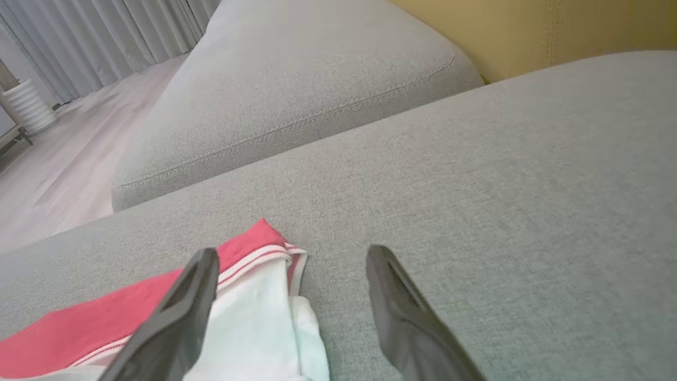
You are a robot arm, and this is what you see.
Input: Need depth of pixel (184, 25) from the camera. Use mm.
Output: 3221
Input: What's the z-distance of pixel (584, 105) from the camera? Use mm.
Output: 270
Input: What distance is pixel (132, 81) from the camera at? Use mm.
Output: 3074
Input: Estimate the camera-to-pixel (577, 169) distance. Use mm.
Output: 212
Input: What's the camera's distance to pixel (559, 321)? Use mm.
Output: 144
